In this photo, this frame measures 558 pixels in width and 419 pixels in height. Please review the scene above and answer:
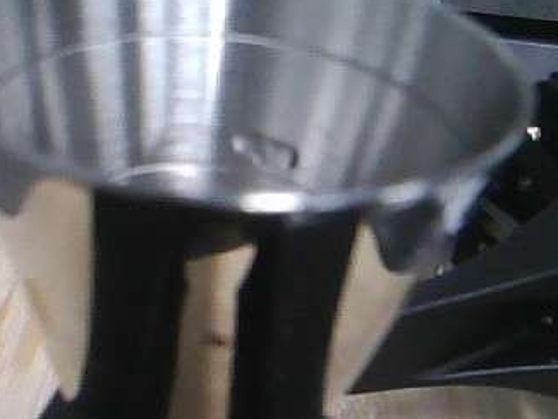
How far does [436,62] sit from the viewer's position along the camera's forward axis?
109mm

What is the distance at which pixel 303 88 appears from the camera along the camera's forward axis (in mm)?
123

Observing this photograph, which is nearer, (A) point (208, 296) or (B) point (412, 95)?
(A) point (208, 296)

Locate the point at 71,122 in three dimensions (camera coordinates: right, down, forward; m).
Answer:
(-0.028, -0.012, 0.110)

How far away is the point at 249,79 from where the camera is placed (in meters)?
0.124

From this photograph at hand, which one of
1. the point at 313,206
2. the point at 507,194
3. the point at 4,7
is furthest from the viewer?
the point at 507,194

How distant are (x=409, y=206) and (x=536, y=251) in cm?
16.9

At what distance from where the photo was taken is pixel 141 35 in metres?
0.113

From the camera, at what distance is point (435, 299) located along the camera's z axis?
218mm

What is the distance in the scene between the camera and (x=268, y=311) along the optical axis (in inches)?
2.55

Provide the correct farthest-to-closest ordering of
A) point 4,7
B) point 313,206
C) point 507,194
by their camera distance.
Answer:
1. point 507,194
2. point 4,7
3. point 313,206

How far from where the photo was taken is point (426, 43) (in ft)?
0.364

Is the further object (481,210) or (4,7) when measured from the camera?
(481,210)

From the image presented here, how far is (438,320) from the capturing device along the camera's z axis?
0.221 metres

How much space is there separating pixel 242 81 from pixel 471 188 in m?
0.052

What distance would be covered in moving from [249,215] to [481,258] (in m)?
0.178

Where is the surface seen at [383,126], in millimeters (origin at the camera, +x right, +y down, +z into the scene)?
(14, -11, 116)

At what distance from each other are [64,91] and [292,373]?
0.179 feet

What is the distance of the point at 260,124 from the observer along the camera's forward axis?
0.410 feet

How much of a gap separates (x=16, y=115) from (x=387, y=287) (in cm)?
5.0

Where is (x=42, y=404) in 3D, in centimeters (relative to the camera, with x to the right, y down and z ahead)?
(-7.0, 5.8, 24.8)

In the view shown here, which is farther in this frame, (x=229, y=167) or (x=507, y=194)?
(x=507, y=194)
